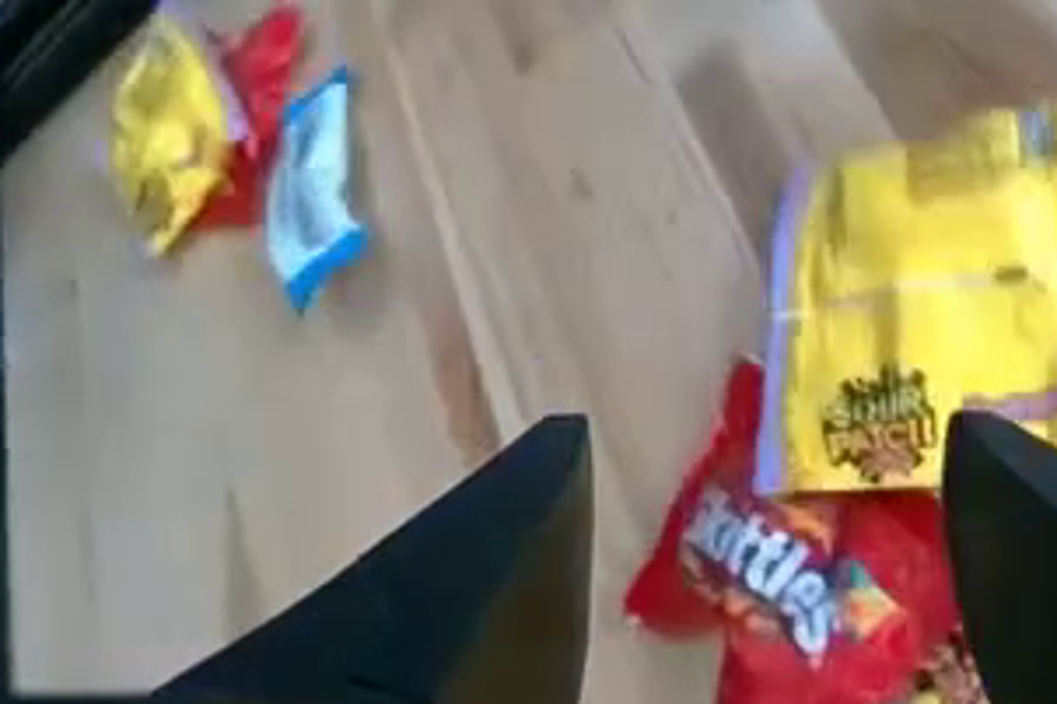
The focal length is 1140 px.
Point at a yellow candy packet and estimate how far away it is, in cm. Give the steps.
Location: (176, 113)
Edge pixels: (136, 233), (203, 45)
Span in the image = √((203 - 136)² + (233 - 45)²) = 200 px
True span ≈ 7.5 cm
Depth = focal length · true span / span in the image = 1140 · 7.5 / 200 = 42.8 cm
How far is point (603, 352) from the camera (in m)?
0.298
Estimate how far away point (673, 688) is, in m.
0.257
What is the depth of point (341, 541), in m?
0.330
